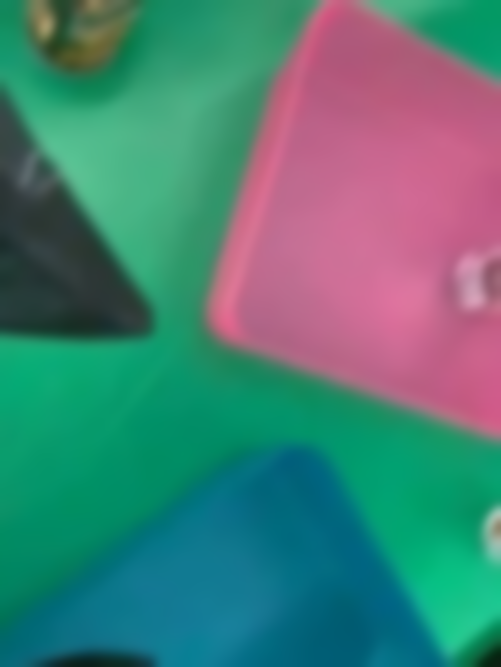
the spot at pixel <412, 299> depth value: 20 inches
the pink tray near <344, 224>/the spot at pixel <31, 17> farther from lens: The pink tray near <344, 224>
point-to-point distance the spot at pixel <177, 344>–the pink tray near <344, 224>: 5 inches
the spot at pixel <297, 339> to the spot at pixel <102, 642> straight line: 8 inches
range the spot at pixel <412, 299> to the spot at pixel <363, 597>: 8 inches
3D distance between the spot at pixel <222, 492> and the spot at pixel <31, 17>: 10 inches
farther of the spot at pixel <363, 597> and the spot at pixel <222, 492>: The spot at pixel <363, 597>
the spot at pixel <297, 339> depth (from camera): 18 inches
